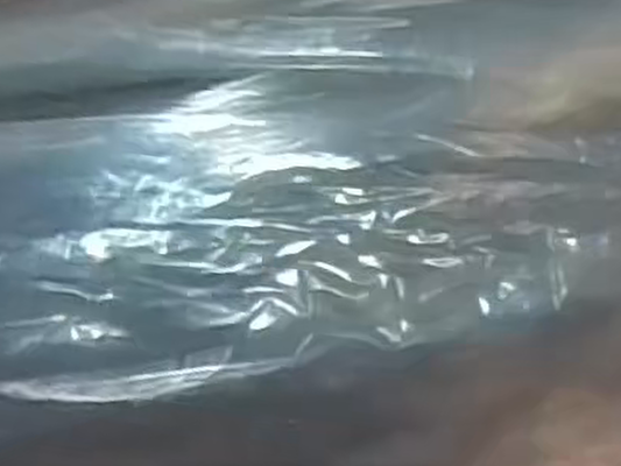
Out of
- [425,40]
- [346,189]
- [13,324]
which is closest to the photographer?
[13,324]

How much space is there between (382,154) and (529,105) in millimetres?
74

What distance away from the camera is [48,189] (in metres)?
0.41

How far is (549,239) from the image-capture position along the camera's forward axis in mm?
385

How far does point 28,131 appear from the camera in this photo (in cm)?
44.9

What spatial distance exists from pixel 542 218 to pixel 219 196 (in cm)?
13.7

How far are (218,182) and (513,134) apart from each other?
0.13 m

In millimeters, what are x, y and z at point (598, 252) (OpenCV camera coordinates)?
(116, 8, 382)

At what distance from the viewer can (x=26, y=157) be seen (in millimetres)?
431

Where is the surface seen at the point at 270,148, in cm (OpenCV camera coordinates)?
(-1.8, -3.8, 42.3)

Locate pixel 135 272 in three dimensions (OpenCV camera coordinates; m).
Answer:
(-0.072, 0.016, 0.384)

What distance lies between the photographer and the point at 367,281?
0.38m

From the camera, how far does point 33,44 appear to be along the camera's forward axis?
45.3cm

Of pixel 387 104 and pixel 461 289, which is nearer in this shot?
pixel 461 289

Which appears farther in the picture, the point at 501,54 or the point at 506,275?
the point at 501,54

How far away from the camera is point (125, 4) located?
1.499 ft

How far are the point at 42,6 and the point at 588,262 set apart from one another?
0.924 ft

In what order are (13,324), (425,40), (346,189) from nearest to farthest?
(13,324)
(346,189)
(425,40)

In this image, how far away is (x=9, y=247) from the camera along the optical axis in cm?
38.7

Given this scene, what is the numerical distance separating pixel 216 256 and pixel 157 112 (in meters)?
0.10

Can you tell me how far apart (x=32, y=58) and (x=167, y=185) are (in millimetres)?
108

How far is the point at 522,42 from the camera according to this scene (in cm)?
44.6

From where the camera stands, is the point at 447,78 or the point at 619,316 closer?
the point at 619,316
